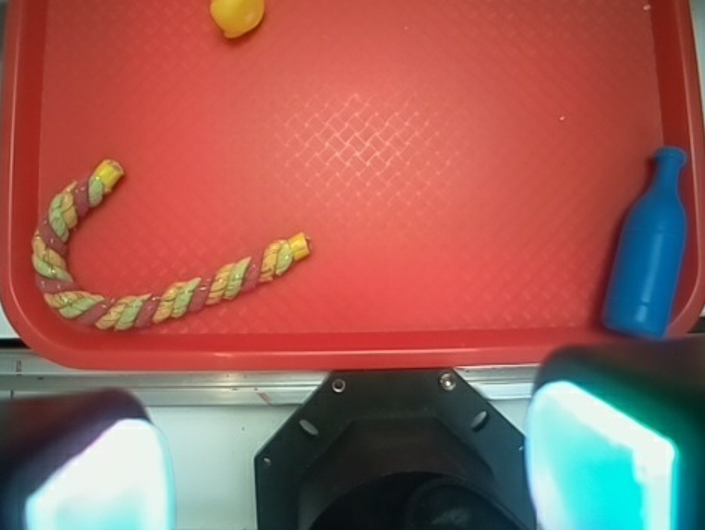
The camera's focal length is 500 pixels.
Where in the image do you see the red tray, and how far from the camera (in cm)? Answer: column 498, row 329, 29 centimetres
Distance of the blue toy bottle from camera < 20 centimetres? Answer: no
